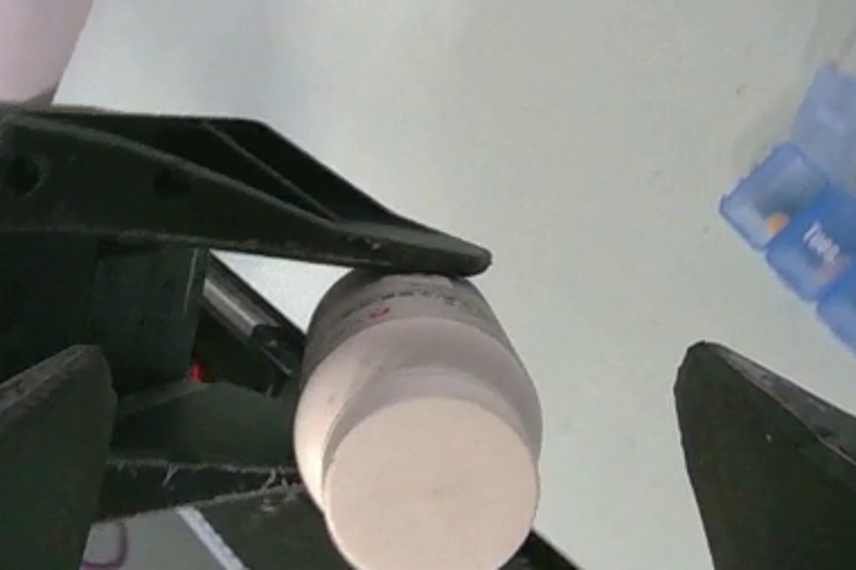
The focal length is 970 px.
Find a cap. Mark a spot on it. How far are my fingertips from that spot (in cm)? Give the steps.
Where the fingertips would meet: pixel (394, 364), depth: about 14.9 cm
Cap: pixel (433, 490), depth: about 16.9 cm
Ahead = object depth - fingertip depth = 16.9 - 14.9 = 2.0 cm
Right of the fingertips: about 0.7 cm
Down from the fingertips: about 2.4 cm
Distance = sqrt(ahead^2 + right^2 + down^2) = sqrt(2.0^2 + 0.7^2 + 2.4^2) = 3.2 cm
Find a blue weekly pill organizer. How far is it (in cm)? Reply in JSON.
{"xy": [843, 260], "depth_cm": 36.0}
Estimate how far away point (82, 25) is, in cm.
81.7
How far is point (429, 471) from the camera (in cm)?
16.8
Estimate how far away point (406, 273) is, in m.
0.228
